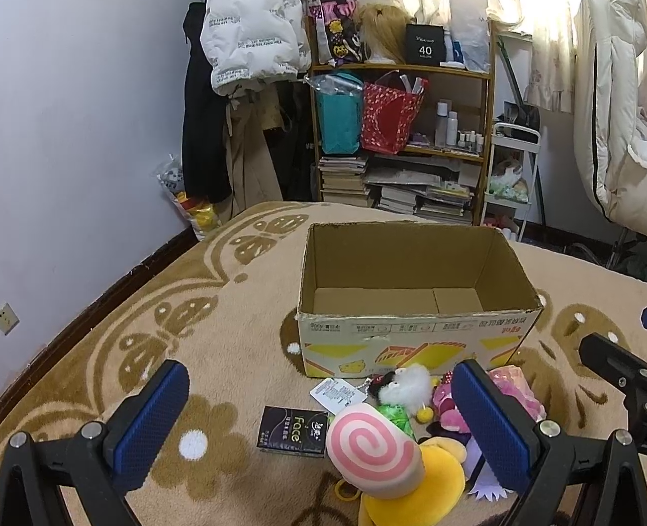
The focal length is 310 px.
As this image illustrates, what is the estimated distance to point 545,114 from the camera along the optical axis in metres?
1.003

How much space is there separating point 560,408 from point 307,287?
343 millimetres

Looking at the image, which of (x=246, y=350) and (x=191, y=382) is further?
(x=246, y=350)

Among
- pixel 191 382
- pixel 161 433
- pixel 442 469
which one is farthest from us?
pixel 191 382

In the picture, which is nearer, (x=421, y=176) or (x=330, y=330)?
(x=330, y=330)

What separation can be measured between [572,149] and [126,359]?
170.1 centimetres

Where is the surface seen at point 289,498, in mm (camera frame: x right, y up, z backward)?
(-31, -216, -224)

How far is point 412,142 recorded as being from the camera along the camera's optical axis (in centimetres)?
114.9

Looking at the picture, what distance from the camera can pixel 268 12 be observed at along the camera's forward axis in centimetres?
74.5

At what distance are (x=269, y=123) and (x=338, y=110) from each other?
298 mm

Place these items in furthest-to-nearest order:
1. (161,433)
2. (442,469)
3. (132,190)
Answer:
(132,190) > (442,469) > (161,433)

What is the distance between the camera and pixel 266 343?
379mm

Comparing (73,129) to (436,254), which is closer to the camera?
(436,254)

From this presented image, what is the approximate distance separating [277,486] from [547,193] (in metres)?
1.566

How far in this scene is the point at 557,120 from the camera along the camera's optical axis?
981 mm

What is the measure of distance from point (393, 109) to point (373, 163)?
1.011 feet

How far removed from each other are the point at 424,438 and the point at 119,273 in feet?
4.231

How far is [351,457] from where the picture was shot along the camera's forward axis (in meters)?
0.189

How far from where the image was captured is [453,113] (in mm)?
1066

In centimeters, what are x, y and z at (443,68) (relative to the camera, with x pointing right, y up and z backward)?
(42.9, 70.3, -89.4)

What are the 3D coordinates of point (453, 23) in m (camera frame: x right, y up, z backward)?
(0.472, 0.875, -0.803)

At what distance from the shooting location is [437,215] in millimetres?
1247

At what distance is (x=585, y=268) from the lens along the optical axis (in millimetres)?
472
